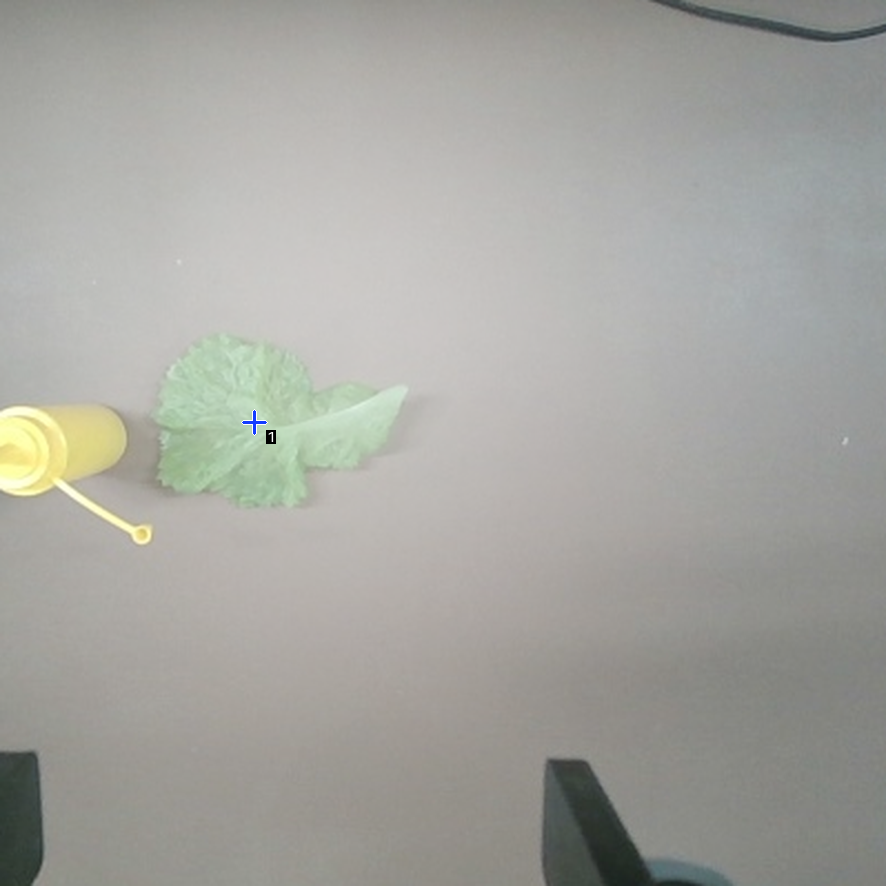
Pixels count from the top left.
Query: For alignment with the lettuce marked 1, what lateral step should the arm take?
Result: left: 53 mm
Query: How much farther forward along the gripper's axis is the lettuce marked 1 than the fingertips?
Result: about 416 mm
